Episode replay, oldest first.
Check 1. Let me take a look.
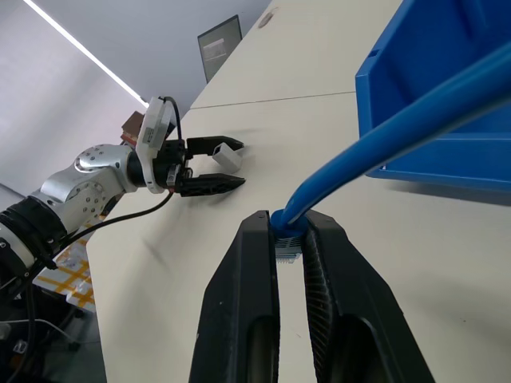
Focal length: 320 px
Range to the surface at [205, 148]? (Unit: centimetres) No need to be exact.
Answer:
about 40cm
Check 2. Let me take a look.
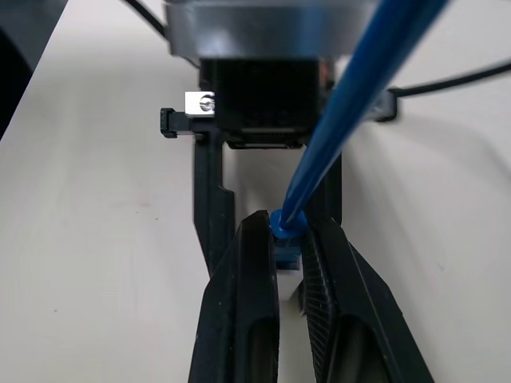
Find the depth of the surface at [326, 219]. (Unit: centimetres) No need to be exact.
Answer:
about 8cm
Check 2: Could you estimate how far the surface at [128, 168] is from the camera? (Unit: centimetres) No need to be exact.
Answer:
about 18cm
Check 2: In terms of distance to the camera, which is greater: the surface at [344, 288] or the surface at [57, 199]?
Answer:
the surface at [57, 199]
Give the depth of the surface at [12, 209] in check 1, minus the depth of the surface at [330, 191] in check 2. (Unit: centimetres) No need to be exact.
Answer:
19cm
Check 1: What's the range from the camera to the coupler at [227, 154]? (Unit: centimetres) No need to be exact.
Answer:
about 38cm
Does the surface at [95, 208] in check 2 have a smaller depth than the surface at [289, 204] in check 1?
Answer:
nope
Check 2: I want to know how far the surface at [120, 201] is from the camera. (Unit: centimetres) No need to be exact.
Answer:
about 17cm
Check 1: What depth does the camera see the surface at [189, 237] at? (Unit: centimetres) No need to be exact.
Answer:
about 38cm
